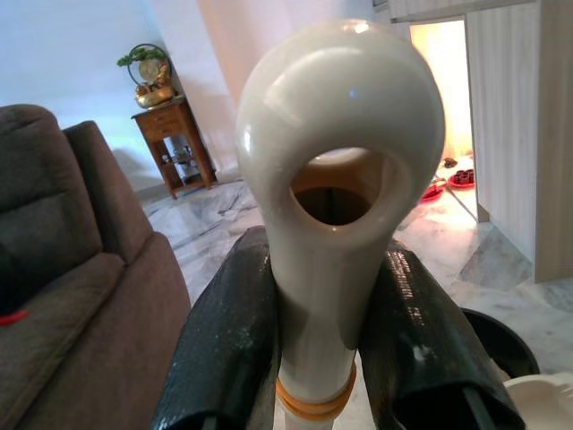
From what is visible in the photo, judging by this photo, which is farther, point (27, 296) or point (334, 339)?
point (27, 296)

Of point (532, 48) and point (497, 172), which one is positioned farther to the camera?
point (497, 172)

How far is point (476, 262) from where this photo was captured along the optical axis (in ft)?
4.182

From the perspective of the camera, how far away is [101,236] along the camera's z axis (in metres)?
0.940

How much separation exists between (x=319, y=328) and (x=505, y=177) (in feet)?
4.267

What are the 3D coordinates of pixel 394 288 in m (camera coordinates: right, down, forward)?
(0.020, 0.015, 0.071)

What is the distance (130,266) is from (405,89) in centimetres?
102.1

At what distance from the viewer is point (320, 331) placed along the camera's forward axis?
0.242 ft

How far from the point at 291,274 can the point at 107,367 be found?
93.8 centimetres

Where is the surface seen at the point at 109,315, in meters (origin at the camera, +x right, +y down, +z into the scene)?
(-0.423, 0.242, 0.857)

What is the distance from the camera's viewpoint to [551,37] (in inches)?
31.37

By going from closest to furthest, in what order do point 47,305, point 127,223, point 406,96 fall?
point 406,96
point 47,305
point 127,223

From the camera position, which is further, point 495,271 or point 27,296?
point 495,271

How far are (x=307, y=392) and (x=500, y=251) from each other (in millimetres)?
1405

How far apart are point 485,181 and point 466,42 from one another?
48.3 centimetres

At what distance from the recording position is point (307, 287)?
0.214 ft

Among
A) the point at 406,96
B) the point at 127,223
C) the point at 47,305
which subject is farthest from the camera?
the point at 127,223

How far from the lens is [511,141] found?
1.071 metres

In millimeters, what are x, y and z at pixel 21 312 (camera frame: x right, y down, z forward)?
(-572, 213, 780)

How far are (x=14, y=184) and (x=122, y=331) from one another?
1.350 feet

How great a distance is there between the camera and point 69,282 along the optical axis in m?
0.821

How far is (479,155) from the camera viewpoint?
4.366 feet

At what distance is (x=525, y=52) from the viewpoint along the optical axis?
90.0cm
